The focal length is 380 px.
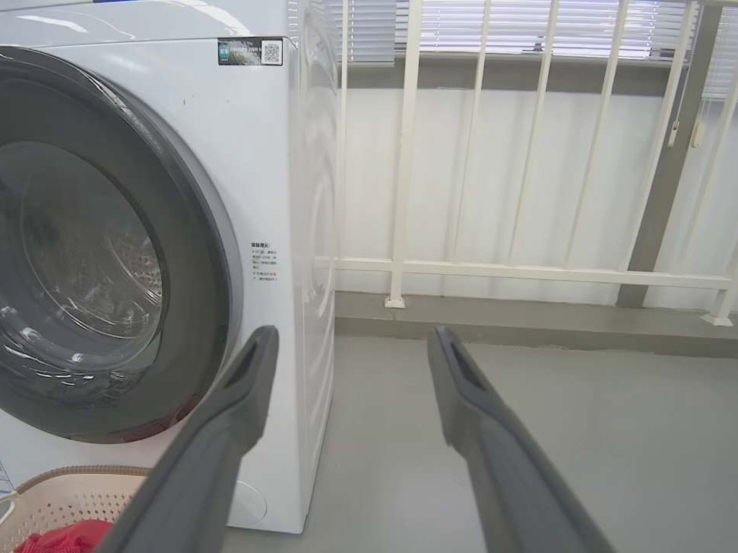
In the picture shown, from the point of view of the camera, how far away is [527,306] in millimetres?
1548

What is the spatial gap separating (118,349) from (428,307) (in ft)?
3.705

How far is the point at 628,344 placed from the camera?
133.3 centimetres

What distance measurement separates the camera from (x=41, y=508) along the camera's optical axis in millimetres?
509

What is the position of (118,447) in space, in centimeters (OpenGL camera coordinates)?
(-39.6, -26.9, -54.1)

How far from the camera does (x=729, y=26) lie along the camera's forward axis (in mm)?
1217

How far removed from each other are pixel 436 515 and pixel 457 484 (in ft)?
0.310

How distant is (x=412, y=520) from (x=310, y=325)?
0.414m

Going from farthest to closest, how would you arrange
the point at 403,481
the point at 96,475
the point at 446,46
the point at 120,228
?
the point at 446,46 > the point at 403,481 > the point at 96,475 > the point at 120,228

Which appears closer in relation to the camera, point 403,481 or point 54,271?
point 54,271

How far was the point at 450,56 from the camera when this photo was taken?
1.301 metres

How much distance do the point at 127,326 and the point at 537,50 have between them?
4.619 feet

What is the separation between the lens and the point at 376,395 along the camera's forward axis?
102.2cm

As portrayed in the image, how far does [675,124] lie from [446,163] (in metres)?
0.760

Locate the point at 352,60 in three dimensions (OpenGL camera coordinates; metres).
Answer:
(-0.060, 0.721, -1.314)

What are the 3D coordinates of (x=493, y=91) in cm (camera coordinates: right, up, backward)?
(41.8, 62.9, -136.4)

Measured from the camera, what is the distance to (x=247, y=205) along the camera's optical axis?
1.416 ft

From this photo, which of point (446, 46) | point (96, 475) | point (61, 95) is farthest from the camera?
point (446, 46)

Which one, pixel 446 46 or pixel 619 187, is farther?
pixel 619 187

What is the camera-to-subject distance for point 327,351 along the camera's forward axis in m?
0.830

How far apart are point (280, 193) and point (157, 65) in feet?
0.594

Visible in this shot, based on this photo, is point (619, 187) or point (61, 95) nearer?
point (61, 95)

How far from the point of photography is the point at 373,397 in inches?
39.93
